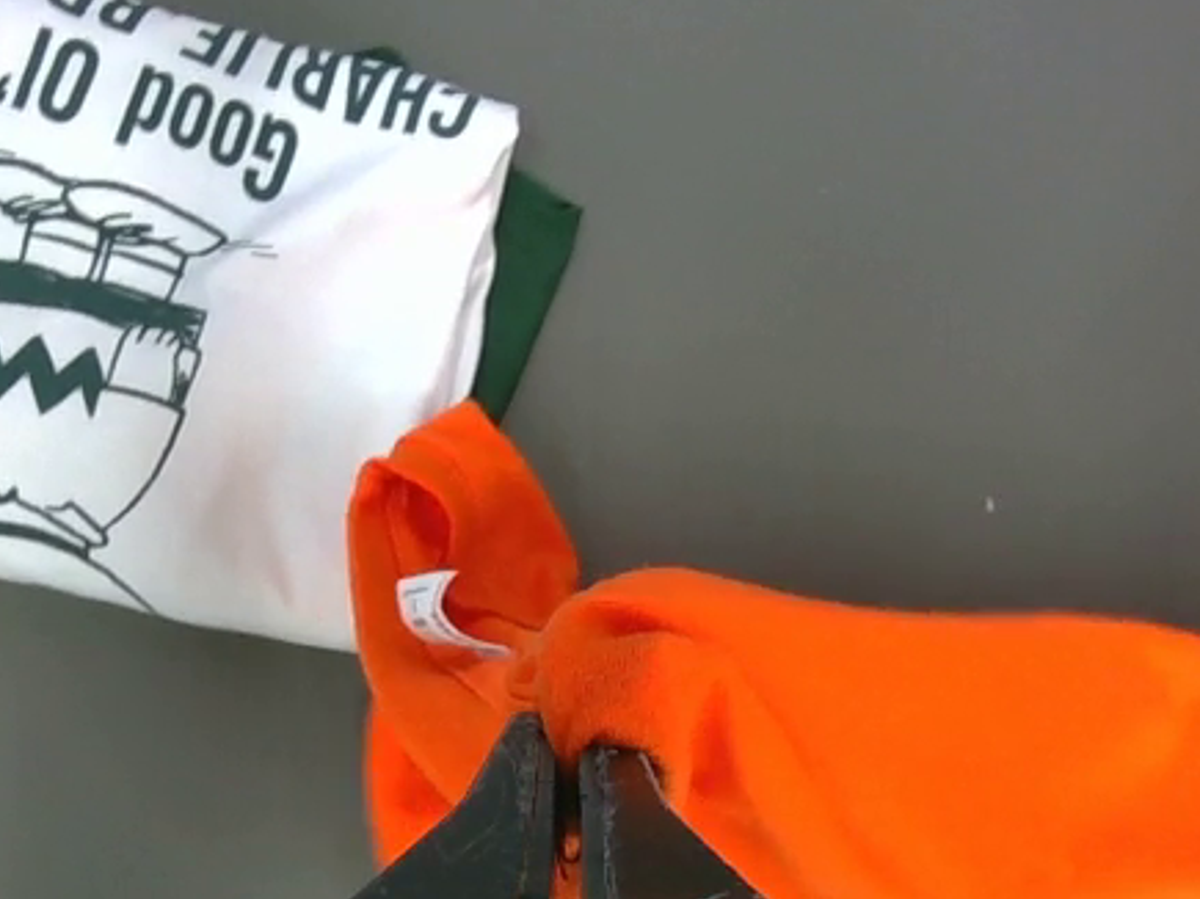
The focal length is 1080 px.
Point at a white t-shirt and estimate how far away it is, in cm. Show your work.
Location: (81, 285)
Edge pixels: (30, 580), (139, 2)
Size in pixels = √((139 - 30)² + (580 - 2)²) = 588 px
Physical size ≈ 20.7 cm
Distance from the camera = focal length · physical size / size in pixels = 1080 · 20.7 / 588 = 38.0 cm
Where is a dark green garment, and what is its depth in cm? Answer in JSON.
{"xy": [539, 221], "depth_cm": 43.2}
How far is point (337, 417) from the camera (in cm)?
38.1
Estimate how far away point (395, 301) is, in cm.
39.3
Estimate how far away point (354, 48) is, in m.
0.423
